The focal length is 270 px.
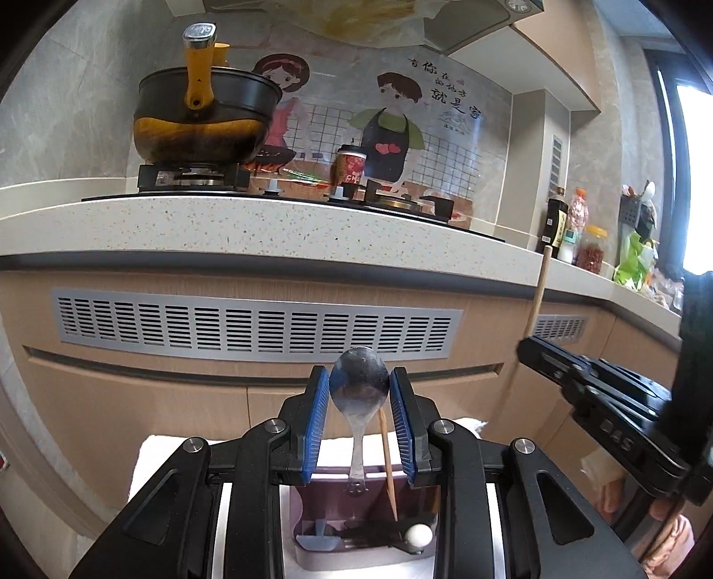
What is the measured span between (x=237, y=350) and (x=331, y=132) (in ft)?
2.359

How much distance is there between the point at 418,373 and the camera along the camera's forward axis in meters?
0.413

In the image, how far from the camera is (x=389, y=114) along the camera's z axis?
743mm

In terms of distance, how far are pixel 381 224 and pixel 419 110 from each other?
0.779 metres

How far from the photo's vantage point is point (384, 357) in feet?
1.194

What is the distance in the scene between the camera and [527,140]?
0.792 meters

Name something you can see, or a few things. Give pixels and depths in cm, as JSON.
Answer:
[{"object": "shiny metal spoon", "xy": [358, 391], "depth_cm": 11.3}]

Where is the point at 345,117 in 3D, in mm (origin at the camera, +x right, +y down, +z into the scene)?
(-37, -571, 715)

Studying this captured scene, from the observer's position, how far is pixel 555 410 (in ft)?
2.197

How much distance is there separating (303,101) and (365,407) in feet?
2.844

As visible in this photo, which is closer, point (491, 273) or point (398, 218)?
point (398, 218)

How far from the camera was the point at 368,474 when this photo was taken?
0.771 feet

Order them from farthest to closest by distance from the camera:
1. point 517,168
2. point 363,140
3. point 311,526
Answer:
point 517,168 > point 363,140 > point 311,526

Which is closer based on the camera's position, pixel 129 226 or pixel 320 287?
pixel 129 226

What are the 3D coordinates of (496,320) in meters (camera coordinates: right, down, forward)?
(0.227, 0.032, 0.407)

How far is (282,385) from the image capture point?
350mm

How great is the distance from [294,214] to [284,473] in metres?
0.223

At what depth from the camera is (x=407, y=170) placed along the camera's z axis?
0.836 meters
